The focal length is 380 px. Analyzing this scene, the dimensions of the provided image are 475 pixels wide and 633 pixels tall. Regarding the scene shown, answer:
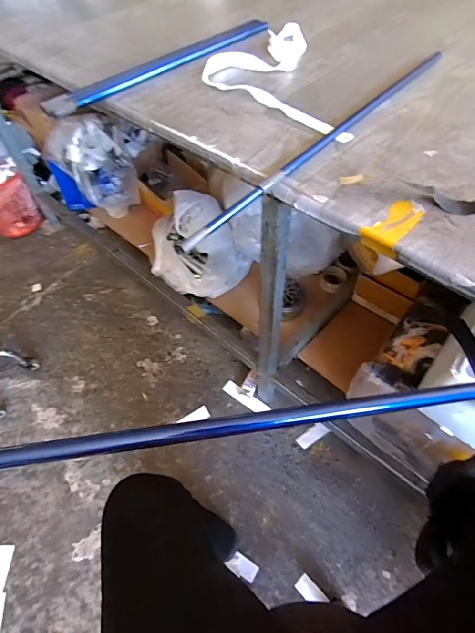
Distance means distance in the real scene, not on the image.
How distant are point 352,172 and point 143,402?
0.927m

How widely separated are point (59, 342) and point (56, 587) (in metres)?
0.722

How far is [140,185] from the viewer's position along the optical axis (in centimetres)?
136.1

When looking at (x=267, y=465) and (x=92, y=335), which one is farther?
(x=92, y=335)

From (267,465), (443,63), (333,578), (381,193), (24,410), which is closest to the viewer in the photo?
(381,193)

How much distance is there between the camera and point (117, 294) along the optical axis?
1444 millimetres

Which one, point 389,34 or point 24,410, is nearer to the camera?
point 389,34

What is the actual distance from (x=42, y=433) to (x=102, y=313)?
0.453m

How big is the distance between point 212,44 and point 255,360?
29.35 inches

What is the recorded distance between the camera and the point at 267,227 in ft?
2.068

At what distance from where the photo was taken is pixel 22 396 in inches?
47.77

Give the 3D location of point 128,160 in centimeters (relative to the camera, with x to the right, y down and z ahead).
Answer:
(-37.8, -53.9, 131.5)

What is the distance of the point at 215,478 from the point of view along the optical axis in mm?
1054

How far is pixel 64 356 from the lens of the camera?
129.4cm

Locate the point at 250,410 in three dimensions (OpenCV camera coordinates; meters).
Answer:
(0.040, 0.289, 1.170)

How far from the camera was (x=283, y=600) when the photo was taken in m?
0.887

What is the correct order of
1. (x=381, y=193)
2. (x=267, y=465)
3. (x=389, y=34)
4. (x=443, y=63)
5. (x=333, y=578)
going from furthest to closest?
(x=267, y=465), (x=333, y=578), (x=389, y=34), (x=443, y=63), (x=381, y=193)

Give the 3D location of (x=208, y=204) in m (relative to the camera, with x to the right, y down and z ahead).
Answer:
(-0.092, -0.354, 1.196)

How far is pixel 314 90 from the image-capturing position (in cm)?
68.0

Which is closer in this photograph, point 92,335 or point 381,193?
point 381,193

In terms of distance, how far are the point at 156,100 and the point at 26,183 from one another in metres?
1.120

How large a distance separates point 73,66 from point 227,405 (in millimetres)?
928

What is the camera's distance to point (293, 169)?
537 mm
